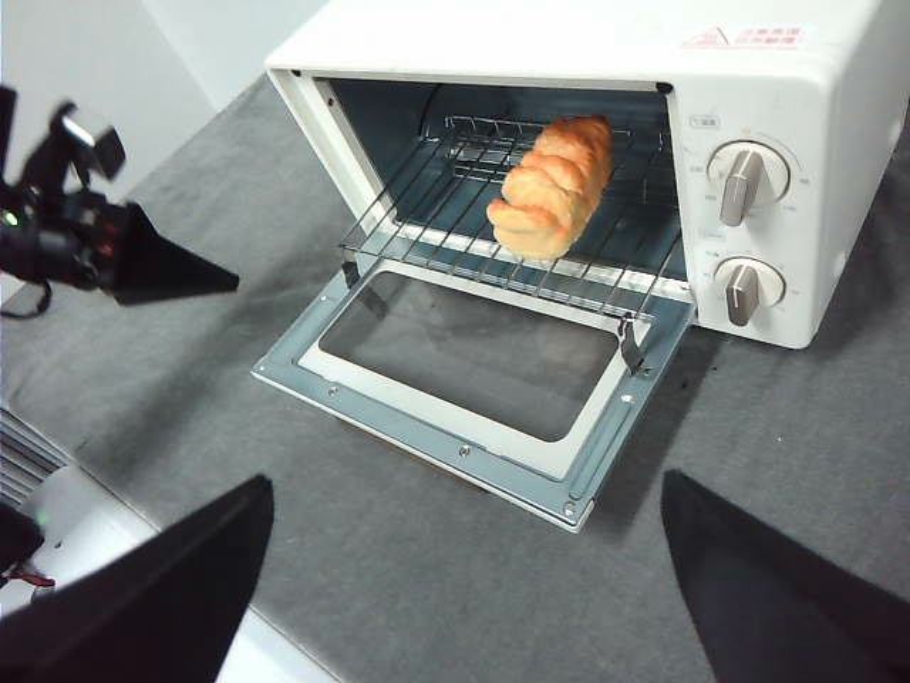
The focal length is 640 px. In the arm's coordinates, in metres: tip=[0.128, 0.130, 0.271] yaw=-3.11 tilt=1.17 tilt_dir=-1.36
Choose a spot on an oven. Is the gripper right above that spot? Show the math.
Oven: at (796, 171)
Where the gripper would land: below the picture
Error right in the picture: about 0.117 m
Error up in the picture: about 0.187 m
Picture right, in the arm's axes = (cos(yaw), sin(yaw)) = (cos(-3.11), sin(-3.11)) = (-1.000, -0.032)
Picture up, in the arm's axes = (-sin(yaw), cos(yaw)) = (0.032, -1.000)
Move = error right * picture right + error up * picture up = 0.117 * (-1.000, -0.032) + 0.187 * (0.032, -1.000) = (-0.111, -0.191) m
Target = tip + move = (0.128, 0.130) + (-0.111, -0.191) = (0.017, -0.061) m
Length of the move = sqrt((-0.111)^2 + (-0.191)^2) = 0.221 m
Lined up (within 0.02 m)? 0.221 >= 0.02, so no
